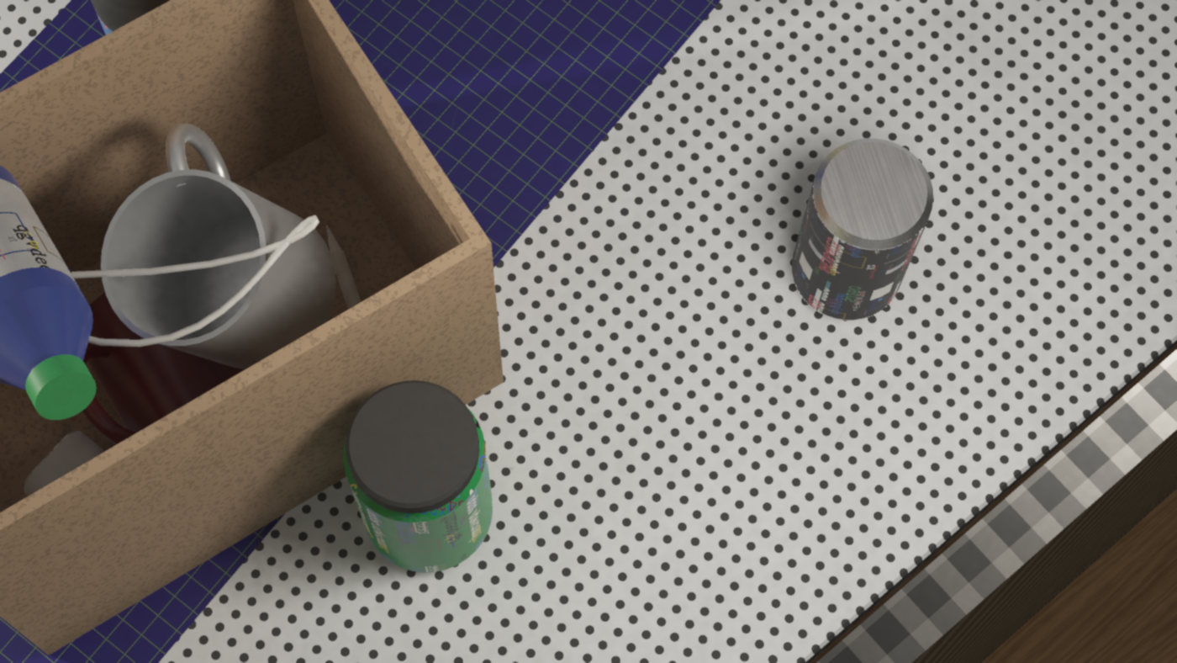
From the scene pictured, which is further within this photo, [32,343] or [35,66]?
[35,66]

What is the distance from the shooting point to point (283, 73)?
119.1cm

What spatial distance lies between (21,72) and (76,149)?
19.7 cm

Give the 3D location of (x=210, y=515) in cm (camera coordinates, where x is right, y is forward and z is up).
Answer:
(-20.4, 113.7, -9.9)

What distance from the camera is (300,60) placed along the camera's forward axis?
1189mm

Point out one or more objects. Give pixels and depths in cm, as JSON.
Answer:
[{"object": "mug", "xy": [209, 230], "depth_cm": 116.1}]

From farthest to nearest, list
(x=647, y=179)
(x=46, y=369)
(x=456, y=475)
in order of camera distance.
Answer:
1. (x=647, y=179)
2. (x=456, y=475)
3. (x=46, y=369)

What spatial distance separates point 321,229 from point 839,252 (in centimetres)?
31.7

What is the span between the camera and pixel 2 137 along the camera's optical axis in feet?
3.531

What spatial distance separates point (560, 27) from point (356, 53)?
275 millimetres

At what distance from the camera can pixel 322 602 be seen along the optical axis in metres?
1.193

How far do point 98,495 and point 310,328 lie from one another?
164 millimetres

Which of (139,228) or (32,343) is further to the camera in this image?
(139,228)

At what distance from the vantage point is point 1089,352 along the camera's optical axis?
1.248 metres

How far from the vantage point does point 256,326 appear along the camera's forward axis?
1.074 meters

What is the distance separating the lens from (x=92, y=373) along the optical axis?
1.234 metres

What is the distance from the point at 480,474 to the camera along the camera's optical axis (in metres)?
1.094

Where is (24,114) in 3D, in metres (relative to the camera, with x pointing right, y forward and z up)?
(-0.286, 1.070, 0.110)
